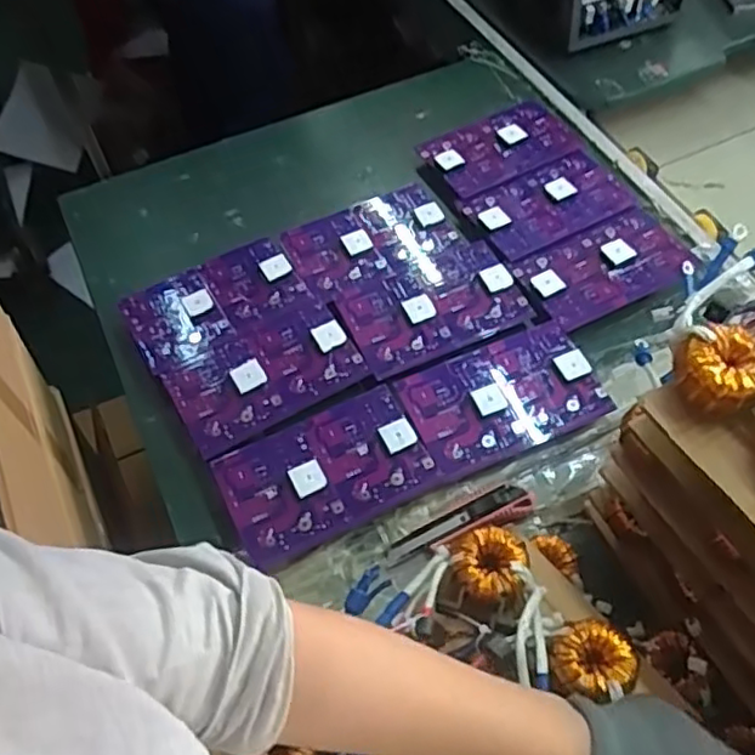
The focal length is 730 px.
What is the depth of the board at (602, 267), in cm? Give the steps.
Edges: (533, 304), (676, 237)
Real size ≈ 18.6 cm
Apparent size = √((676 - 533)² + (304 - 237)²) = 158 px
Depth = focal length × real size / apparent size = 730 × 18.6 / 158 = 85.9 cm
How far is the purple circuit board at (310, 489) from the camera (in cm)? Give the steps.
Edges: (233, 524), (416, 433)
Real size ≈ 20.3 cm
Apparent size = √((416 - 233)² + (524 - 433)²) = 204 px
Depth = focal length × real size / apparent size = 730 × 20.3 / 204 = 72.6 cm
